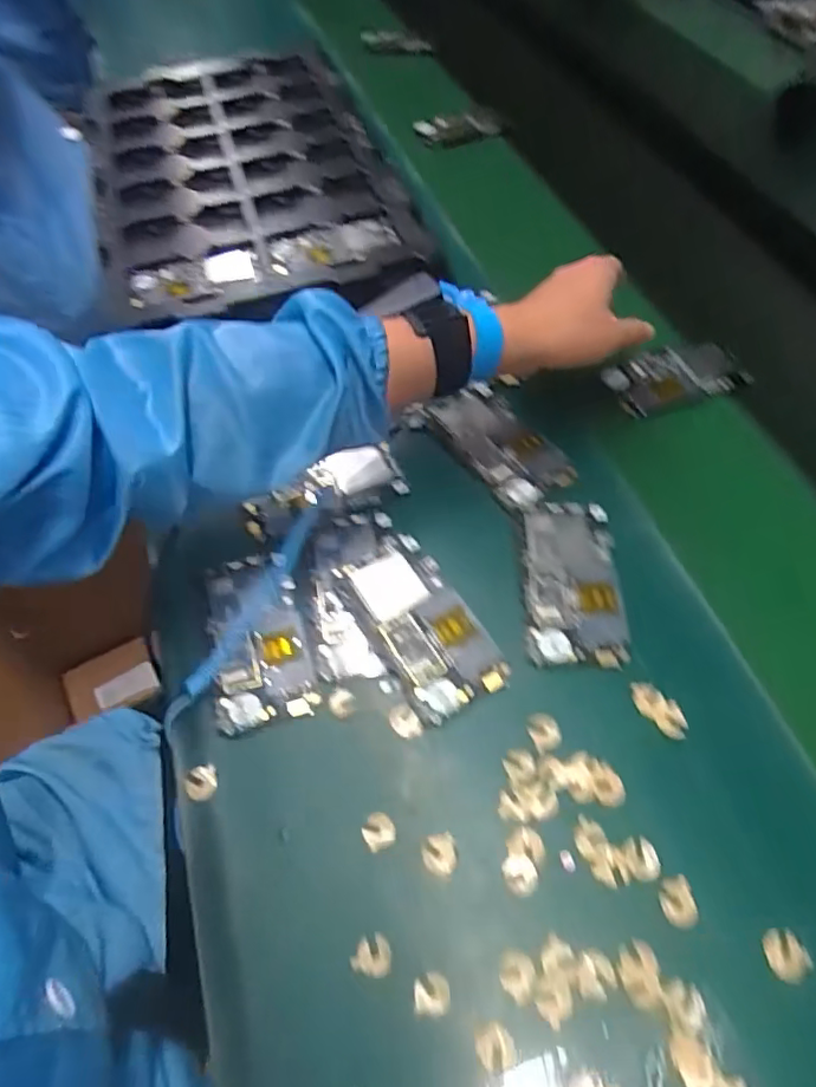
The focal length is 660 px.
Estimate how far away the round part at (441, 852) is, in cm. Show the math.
Edge pixels: (442, 833), (442, 877)
Physical size ≈ 2.5 cm
Size in the image = 877 - 833 = 44 px
Depth = focal length · physical size / size in the image = 660 · 2.5 / 44 = 37.5 cm
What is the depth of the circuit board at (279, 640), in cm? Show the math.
Edge pixels: (230, 563), (270, 723)
Physical size ≈ 11.1 cm
Size in the image = √((270 - 230)² + (723 - 563)²) = 165 px
Depth = focal length · physical size / size in the image = 660 · 11.1 / 165 = 44.4 cm
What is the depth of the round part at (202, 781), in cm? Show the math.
Edge pixels: (200, 765), (200, 802)
Physical size ≈ 2.2 cm
Size in the image = 802 - 765 = 37 px
Depth = focal length · physical size / size in the image = 660 · 2.2 / 37 = 39.2 cm
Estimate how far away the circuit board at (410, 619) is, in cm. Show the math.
Edge pixels: (352, 535), (464, 707)
Physical size ≈ 13.7 cm
Size in the image = √((464 - 352)² + (707 - 535)²) = 205 px
Depth = focal length · physical size / size in the image = 660 · 13.7 / 205 = 44.1 cm
